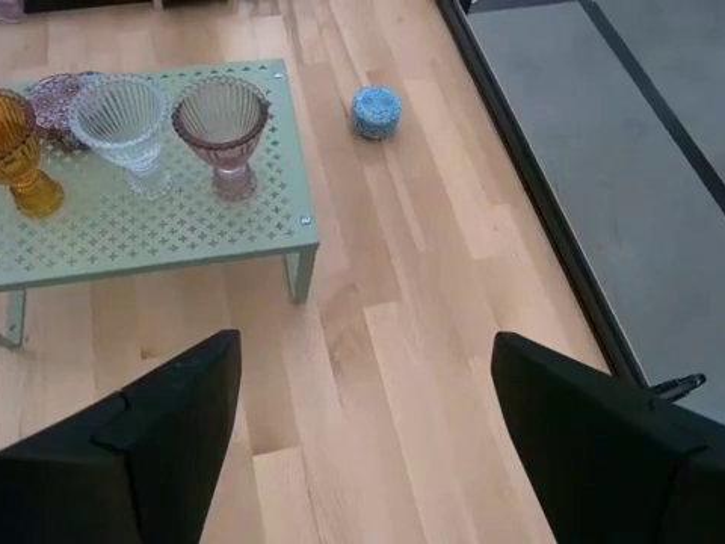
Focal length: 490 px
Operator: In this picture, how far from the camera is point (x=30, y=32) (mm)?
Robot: 646mm.
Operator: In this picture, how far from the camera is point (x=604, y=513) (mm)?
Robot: 74mm.
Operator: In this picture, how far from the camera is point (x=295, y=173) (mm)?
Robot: 434mm.
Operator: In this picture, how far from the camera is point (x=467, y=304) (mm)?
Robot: 550mm.
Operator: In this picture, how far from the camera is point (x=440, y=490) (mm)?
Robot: 462mm.
